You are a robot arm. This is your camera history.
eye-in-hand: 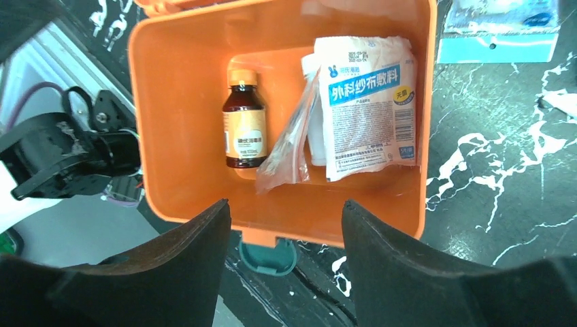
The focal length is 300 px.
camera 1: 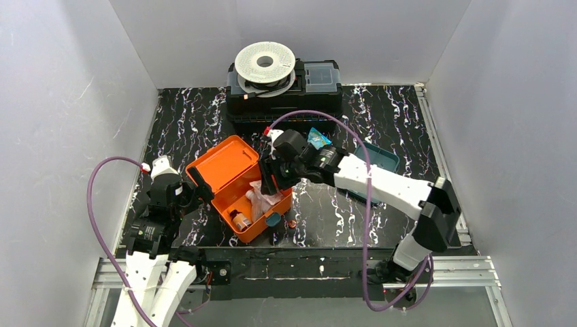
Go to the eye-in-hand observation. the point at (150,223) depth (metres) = 0.439
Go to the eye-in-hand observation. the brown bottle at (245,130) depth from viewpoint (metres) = 0.294
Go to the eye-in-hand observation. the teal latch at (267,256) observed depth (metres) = 0.231
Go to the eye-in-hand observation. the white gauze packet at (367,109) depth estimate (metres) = 0.243
